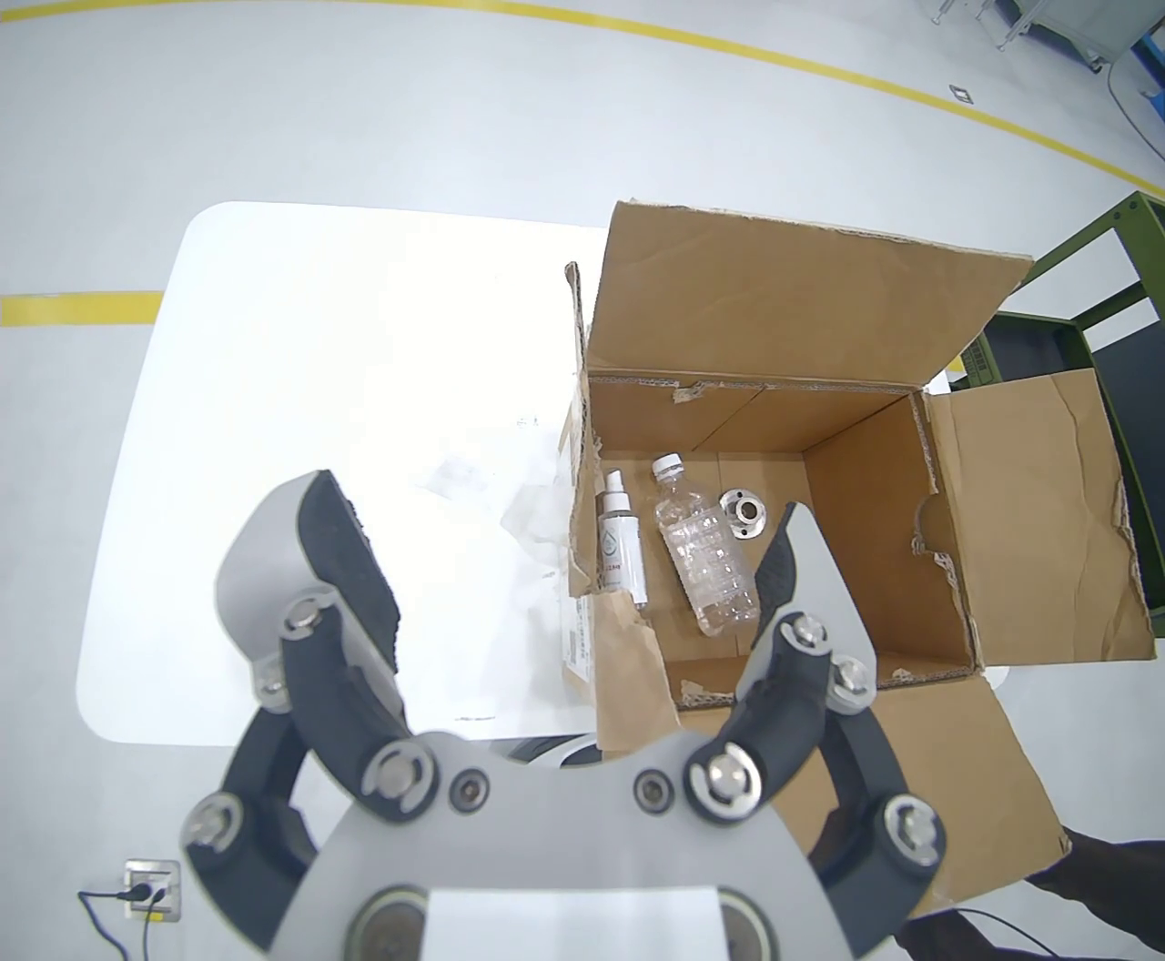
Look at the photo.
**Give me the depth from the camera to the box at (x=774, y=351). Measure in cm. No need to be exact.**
32 centimetres

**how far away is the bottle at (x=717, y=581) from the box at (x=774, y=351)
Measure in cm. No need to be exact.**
21 centimetres

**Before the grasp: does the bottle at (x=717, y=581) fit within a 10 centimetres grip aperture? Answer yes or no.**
Yes

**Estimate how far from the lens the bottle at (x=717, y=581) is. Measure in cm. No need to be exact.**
41 centimetres

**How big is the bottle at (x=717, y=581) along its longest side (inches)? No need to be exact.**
7 inches

